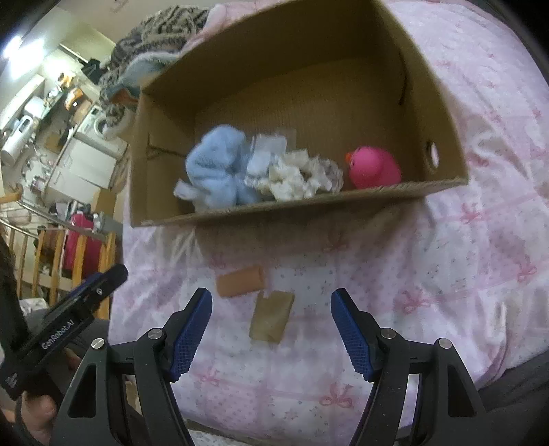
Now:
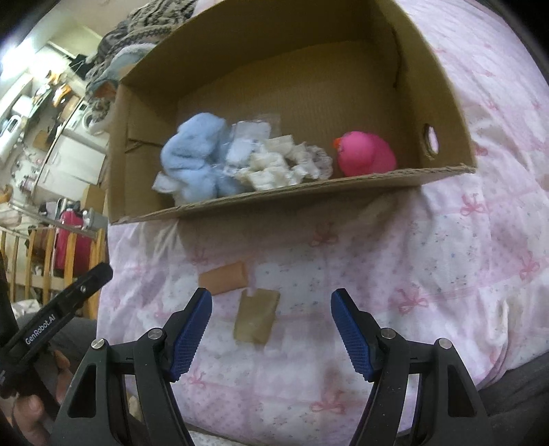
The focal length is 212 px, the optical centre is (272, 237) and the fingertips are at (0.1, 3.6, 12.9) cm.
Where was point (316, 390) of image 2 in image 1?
[326, 385]
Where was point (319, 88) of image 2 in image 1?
[331, 104]
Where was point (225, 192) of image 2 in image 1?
[245, 201]
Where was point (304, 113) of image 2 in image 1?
[318, 128]
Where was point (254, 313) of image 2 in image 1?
[269, 314]
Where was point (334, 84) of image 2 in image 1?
[345, 101]
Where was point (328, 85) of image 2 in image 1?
[340, 102]
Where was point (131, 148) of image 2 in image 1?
[152, 155]
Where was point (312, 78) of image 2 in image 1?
[325, 95]
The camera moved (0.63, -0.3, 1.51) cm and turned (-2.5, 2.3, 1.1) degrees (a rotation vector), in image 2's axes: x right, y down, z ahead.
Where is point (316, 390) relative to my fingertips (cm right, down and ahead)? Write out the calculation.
In image 1: (326, 385)
Lens distortion: large, but it mostly cancels out here
Corrected for the turn = (326, 385) rotated by (2.5, -2.3, -1.1) degrees = (318, 369)
Shift in y = 369 − 390 = -21 px
Pixels from centre = 369 − 237 = 132 px
Depth = (focal length × move down − pixels from centre × move ahead) ÷ shift = (212 × (-0.3) − 132 × 1.51) ÷ (-21) = (-63.6 − 199.32) ÷ (-21) = -262.92 ÷ (-21) = 12.5 cm
Right of the camera ≈ 3.3 cm
Down from the camera ≈ 11.4 cm
From the fingertips = (right, down, depth) − fingertips = (3.3, 11.4, 12.5) − (0.1, 3.6, 12.9) = (3.2, 7.8, -0.4) cm
Between the fingers? no
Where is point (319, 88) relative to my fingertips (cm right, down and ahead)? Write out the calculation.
In image 1: (331, 104)
Lens distortion: too large to triangulate
Depth ≈ 16.5 cm
Right of the camera ≈ 4.5 cm
Down from the camera ≈ -14.6 cm
From the fingertips = (right, down, depth) − fingertips = (4.5, -14.6, 16.5) − (0.1, 3.6, 12.9) = (4.4, -18.2, 3.6) cm
Between the fingers? no
